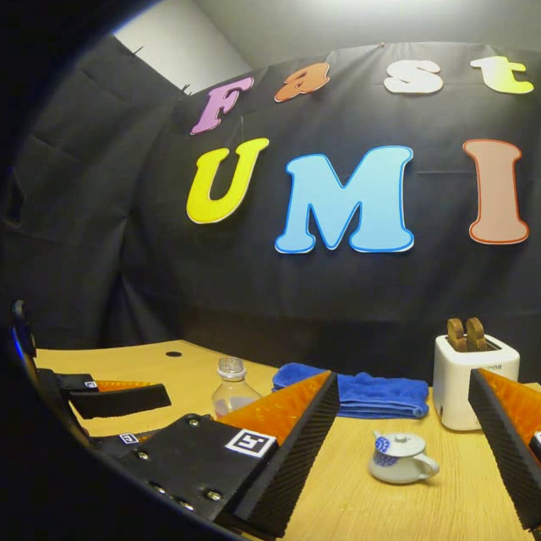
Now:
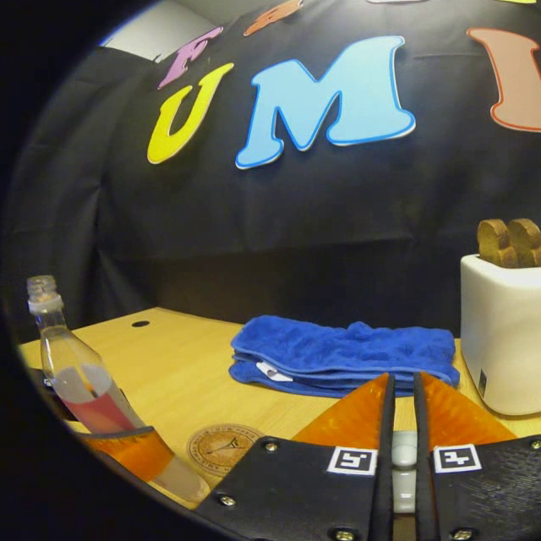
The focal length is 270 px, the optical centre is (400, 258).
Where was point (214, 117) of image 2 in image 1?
[253, 193]
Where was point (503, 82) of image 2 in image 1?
[482, 201]
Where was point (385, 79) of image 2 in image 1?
[395, 198]
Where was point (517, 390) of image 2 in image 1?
[460, 417]
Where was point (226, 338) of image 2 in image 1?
[260, 377]
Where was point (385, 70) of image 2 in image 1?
[396, 188]
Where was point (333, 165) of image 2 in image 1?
[353, 264]
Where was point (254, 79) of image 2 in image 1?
[289, 166]
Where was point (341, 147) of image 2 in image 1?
[359, 252]
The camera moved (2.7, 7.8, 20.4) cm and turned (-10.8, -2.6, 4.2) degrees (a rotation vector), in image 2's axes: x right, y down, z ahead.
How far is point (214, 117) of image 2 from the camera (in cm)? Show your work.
In image 1: (253, 193)
Lens distortion: too large to triangulate
Depth by eye ≈ 43.1 cm
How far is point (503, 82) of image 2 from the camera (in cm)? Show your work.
In image 1: (482, 201)
Lens distortion: too large to triangulate
Depth by eye ≈ 37.8 cm
